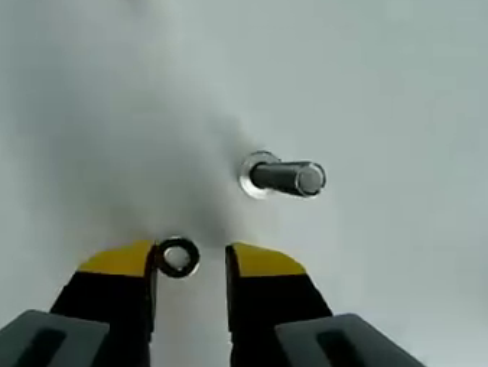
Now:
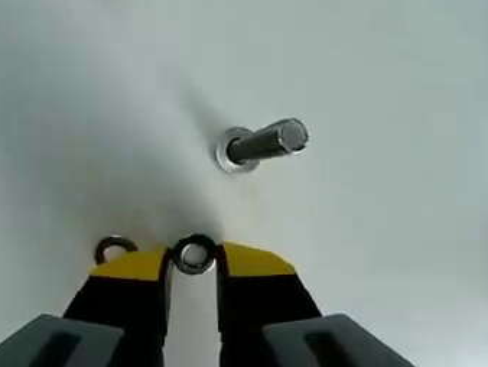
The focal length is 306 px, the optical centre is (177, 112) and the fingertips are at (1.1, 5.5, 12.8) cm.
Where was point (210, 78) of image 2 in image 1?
[237, 101]
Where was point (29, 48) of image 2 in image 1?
[59, 55]
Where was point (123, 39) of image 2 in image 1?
[153, 54]
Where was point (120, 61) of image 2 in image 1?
[150, 76]
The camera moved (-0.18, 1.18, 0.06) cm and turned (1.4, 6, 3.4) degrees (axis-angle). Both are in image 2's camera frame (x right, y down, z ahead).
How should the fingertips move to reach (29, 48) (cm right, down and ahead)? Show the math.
In image 1: (59, 55)
Lens distortion: too large to triangulate
Estimated depth ≈ 13.7 cm
Right of the camera ≈ -7.3 cm
Down from the camera ≈ -3.2 cm
From the fingertips = (right, down, depth) - fingertips = (-7.3, -3.2, 13.7) - (1.1, 5.5, 12.8) = (-8.4, -8.7, 0.9) cm
Is that point where the fingertips would close? no
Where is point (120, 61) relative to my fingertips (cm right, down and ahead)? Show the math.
In image 1: (150, 76)
Lens distortion: small
Without the rotation = (150, 76) rotated by (-1.4, -6, -3.4) degrees = (116, 86)
Shift in y = 86 - 61 = 25 px
Pixels from centre = 86 - 112 = -26 px
Depth = (focal length · move down - pixels from centre · move ahead) / shift = (306 · 1.18 - (-26) · 0.06) / 25 = (361.08 - (-1.56)) / 25 = 362.64 / 25 = 14.5 cm
Right of the camera = (x - centre x) · depth / focal length = (120 - 177) · 14.5 / 306 = -2.7 cm
Down from the camera = (y - centre y) · depth / focal length = (61 - 112) · 14.5 / 306 = -2.4 cm
From the fingertips = (right, down, depth) - fingertips = (-2.7, -2.4, 14.5) - (1.1, 5.5, 12.8) = (-3.8, -7.9, 1.7) cm
Is that point where the fingertips would close? no
